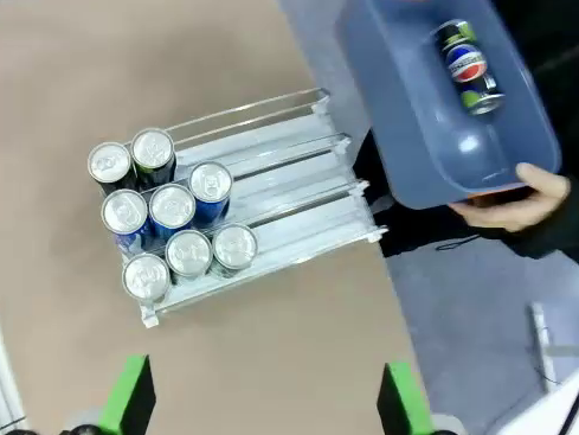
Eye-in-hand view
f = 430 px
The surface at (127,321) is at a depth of 54.9cm.
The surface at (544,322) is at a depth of 173.9cm.
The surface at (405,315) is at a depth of 163.2cm.
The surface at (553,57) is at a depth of 45.6cm.
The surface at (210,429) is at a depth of 54.1cm.
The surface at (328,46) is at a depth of 182.8cm.
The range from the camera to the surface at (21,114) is 57.6cm.
